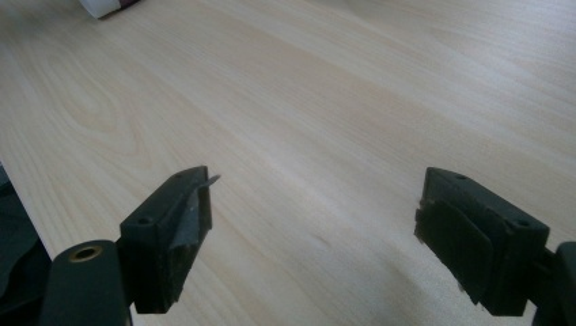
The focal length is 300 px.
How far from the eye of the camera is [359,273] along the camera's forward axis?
0.413 ft

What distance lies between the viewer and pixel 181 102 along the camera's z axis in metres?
0.195

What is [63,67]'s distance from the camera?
233mm

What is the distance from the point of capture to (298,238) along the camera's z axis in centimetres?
13.7

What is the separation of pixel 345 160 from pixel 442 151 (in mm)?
50

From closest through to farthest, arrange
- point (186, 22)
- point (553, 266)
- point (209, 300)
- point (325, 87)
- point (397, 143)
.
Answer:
point (553, 266) < point (209, 300) < point (397, 143) < point (325, 87) < point (186, 22)

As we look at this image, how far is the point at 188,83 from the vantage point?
0.204m

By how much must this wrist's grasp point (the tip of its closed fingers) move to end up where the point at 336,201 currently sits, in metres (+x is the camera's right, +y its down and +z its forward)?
(0.015, 0.012, 0.032)

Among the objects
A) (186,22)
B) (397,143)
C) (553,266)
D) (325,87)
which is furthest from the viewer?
(186,22)

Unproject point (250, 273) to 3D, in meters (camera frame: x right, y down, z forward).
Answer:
(-0.016, 0.049, 0.131)

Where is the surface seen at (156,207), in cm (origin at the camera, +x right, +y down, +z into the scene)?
(-3.1, 1.0, 6.9)

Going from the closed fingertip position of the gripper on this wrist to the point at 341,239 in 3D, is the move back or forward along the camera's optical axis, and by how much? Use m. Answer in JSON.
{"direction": "forward", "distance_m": 0.022}

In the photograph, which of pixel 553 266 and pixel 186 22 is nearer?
pixel 553 266

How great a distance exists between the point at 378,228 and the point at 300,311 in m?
0.049

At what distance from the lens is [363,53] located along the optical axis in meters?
0.198

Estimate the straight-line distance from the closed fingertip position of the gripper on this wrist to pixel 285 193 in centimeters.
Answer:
4.0

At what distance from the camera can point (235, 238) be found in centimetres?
14.1

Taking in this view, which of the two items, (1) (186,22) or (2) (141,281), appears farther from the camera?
(1) (186,22)

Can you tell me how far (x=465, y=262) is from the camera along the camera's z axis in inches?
2.98

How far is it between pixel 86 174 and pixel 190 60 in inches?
4.14

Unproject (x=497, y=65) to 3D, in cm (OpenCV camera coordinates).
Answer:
(12.8, -5.9, 17.8)

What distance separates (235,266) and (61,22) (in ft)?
0.956

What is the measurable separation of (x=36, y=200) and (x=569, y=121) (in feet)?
0.957

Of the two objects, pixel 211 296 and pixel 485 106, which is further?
pixel 485 106

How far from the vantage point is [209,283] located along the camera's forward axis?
0.131 m

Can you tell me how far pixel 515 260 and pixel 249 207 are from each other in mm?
109

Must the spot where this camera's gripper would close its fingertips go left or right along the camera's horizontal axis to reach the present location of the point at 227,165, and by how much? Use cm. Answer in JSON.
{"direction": "left", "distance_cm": 4.2}
